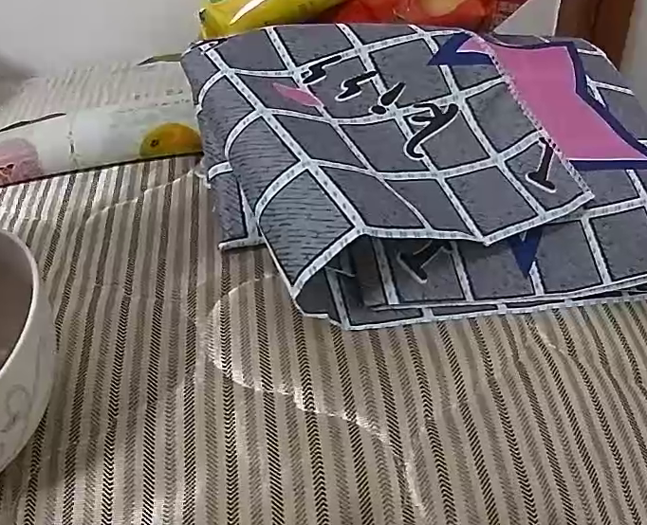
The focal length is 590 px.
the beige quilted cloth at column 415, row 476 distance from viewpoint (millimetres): 205
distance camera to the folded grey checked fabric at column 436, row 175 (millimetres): 286
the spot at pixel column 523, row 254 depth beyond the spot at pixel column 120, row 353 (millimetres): 40
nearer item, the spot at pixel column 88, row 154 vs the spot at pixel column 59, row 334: spot at pixel column 59, row 334
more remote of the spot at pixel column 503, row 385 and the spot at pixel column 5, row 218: spot at pixel column 5, row 218
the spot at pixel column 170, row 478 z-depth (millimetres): 199
